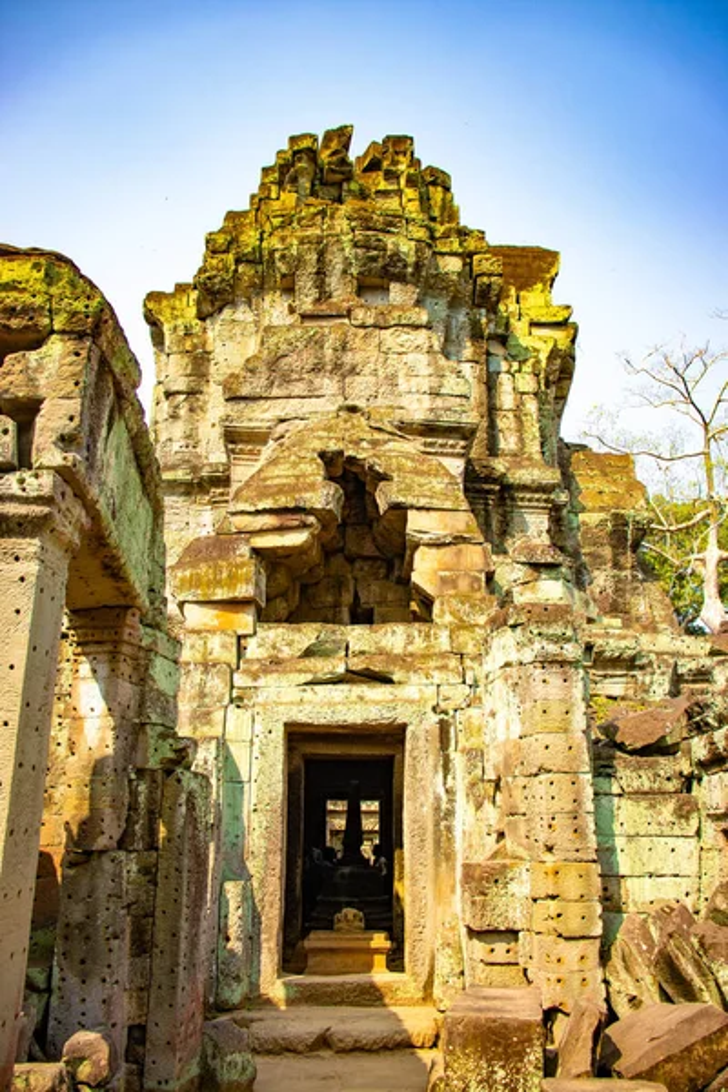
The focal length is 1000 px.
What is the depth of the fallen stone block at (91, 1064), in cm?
465.6
